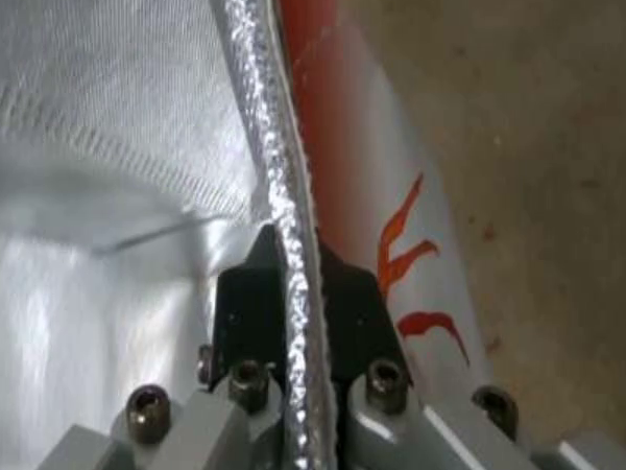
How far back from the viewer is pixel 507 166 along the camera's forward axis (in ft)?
2.65

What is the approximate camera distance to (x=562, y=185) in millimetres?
777

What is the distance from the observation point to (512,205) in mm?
780

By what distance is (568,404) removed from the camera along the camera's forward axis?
651 mm

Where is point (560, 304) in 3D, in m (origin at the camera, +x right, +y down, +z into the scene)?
(0.318, 0.068, 0.705)

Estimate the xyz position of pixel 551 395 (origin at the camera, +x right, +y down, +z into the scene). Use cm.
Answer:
(28.7, 14.7, 66.0)

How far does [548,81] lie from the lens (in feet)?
2.81

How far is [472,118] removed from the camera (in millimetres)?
863

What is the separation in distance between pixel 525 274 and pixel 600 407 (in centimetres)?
15.2

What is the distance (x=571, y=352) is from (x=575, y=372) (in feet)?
0.07

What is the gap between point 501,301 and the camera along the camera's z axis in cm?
72.3

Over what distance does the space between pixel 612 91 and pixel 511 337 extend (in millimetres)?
345

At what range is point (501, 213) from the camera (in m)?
0.78

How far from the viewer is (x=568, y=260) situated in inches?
28.62

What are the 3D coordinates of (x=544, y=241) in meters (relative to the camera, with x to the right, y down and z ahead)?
(0.314, 0.007, 0.746)
